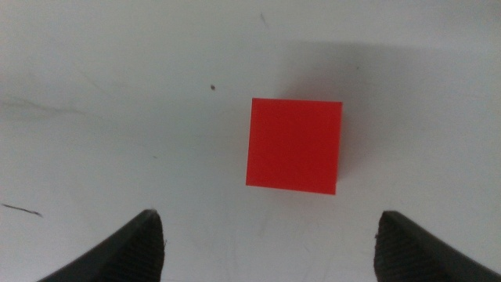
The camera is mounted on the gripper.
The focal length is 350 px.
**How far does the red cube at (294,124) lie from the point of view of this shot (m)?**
Looks like 0.198 metres.

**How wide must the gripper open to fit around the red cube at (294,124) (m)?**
My estimate is 0.049 metres.

